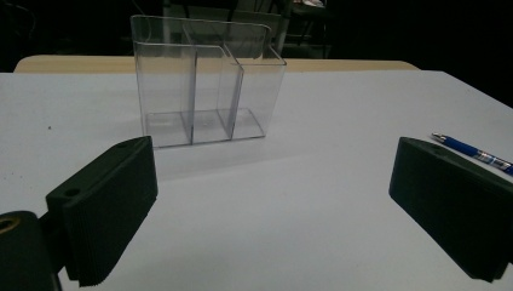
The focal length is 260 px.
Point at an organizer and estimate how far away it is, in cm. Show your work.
Position in the image: (211, 66)
Edges: (138, 82), (285, 67)
Apparent size = √((285 - 138)² + (82 - 67)²) = 148 px
True size ≈ 12.4 cm
Distance from the camera = focal length · true size / apparent size = 260 · 12.4 / 148 = 21.8 cm
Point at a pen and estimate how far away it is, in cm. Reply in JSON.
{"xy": [460, 147], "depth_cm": 34.1}
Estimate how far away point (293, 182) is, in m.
0.25
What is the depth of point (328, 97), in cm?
39.0
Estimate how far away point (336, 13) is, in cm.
173.5
